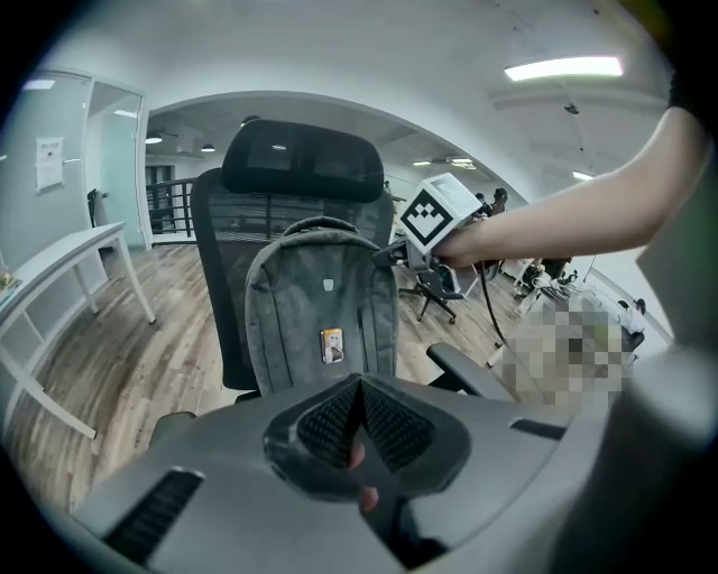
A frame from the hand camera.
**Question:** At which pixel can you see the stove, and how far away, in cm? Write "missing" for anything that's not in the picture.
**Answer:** missing

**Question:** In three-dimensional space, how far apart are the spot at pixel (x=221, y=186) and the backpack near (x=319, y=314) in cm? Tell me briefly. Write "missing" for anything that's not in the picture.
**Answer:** approx 34.8 cm

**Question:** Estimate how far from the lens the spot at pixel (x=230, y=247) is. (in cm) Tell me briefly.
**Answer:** Approximately 31.3 cm.

